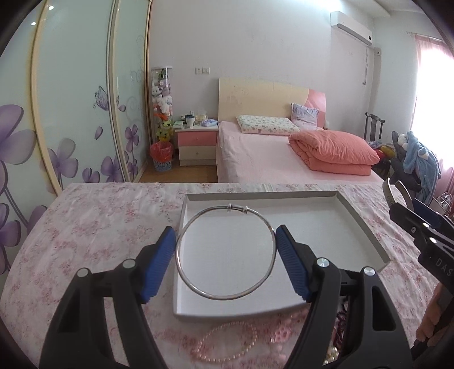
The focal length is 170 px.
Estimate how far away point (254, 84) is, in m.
1.83
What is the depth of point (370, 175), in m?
1.14
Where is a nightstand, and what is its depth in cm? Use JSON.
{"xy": [197, 141], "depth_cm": 186.5}
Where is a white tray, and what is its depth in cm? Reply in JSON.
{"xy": [226, 249], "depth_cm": 24.7}
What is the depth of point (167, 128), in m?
1.85
